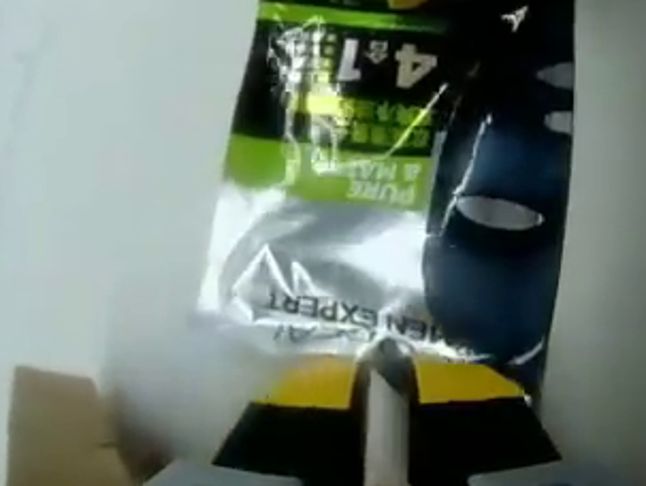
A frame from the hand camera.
### What's the camera's distance to the point at (86,276)?
~21.7cm

### What's the camera's distance to the pouch located at (382,192)?
~14.5cm

### What's the camera's distance to the point at (576,258)?
~12.0cm

